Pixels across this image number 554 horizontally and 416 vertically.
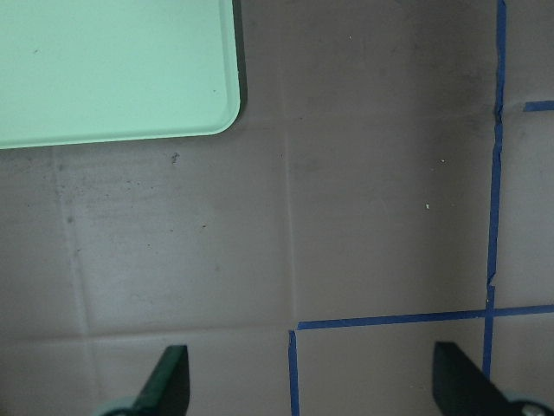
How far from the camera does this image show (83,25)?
1.327ft

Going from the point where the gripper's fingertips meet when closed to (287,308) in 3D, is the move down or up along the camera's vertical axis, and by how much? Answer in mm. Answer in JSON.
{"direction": "down", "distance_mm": 59}

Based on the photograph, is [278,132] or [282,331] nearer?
[278,132]

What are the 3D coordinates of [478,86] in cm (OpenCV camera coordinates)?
(21.2, -13.1, 42.6)

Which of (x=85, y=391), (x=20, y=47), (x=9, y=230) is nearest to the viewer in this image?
(x=20, y=47)

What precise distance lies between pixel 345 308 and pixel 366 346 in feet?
0.186

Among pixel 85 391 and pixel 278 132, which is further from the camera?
pixel 85 391

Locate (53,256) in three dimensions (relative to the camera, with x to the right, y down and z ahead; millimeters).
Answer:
(-255, 53, 454)

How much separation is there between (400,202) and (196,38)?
0.280 m

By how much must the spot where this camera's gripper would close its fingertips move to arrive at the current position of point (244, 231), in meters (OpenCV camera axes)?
(-0.050, -0.032, 0.293)

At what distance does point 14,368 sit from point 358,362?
0.416 m

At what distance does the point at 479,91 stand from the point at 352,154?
14.8 cm

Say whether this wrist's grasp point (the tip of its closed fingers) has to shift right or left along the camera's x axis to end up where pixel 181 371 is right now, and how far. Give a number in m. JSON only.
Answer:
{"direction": "left", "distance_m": 0.045}

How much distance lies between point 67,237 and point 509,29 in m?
0.525

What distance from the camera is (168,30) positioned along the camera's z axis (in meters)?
0.410

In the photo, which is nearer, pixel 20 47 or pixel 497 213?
pixel 20 47

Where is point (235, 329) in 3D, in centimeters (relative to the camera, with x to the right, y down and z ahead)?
(-5.1, 14.3, 47.7)

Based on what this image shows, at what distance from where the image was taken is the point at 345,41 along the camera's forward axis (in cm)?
41.5

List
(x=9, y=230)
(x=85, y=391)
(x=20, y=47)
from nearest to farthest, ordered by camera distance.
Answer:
(x=20, y=47)
(x=9, y=230)
(x=85, y=391)

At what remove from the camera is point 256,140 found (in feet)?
1.423

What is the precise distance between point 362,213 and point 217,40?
241 mm

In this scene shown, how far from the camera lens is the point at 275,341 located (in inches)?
18.95

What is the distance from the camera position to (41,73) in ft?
1.353

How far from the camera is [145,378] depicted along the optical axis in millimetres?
487

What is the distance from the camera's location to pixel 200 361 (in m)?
0.484

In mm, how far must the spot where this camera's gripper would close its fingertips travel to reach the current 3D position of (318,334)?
335

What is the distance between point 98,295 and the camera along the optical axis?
1.524ft
